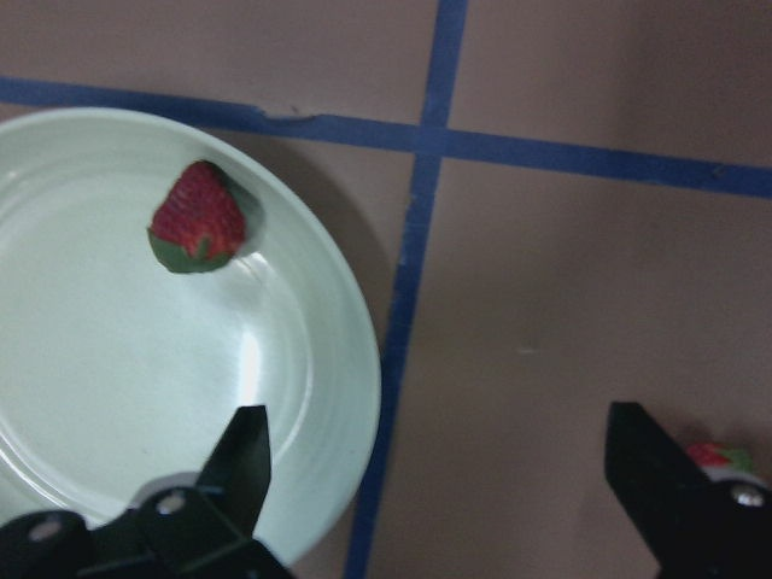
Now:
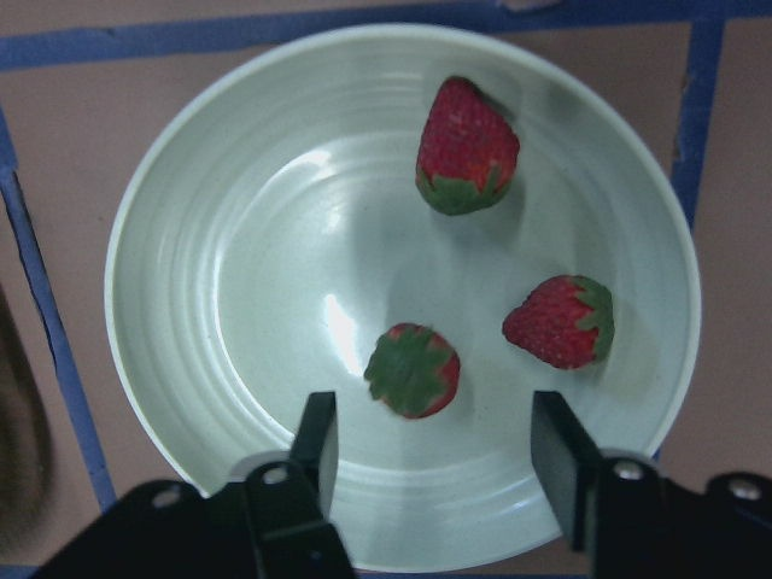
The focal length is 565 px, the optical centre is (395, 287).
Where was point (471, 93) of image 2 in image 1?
[207, 177]
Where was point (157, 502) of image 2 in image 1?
on the gripper
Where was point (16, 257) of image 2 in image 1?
out of view
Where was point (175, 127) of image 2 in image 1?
out of view
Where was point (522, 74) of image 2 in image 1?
[252, 168]
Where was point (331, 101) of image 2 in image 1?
[103, 160]
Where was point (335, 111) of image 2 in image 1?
[108, 168]
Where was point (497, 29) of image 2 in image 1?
[258, 129]
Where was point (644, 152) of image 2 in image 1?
[338, 249]
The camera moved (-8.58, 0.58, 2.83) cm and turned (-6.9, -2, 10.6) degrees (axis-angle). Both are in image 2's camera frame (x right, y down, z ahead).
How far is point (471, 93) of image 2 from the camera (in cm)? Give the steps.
Match in image 1: (207, 177)
Lens distortion: small
Corrected for the turn = (207, 177) rotated by (6.9, 2, -10.6) degrees = (200, 142)
Parallax in x = 200 - 471 = -271 px
Pixels from centre = 200 - 395 = -195 px
Depth = (focal length * move right - pixels from centre * move ahead) / parallax = (565 * (-8.58) - (-195) * 2.83) / (-271) = (-4847.7 - (-551.85)) / (-271) = -4295.85 / (-271) = 15.9 cm
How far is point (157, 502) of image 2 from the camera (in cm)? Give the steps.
Match in image 1: it moves with the camera, so can't triangulate
Depth ≈ 9.9 cm
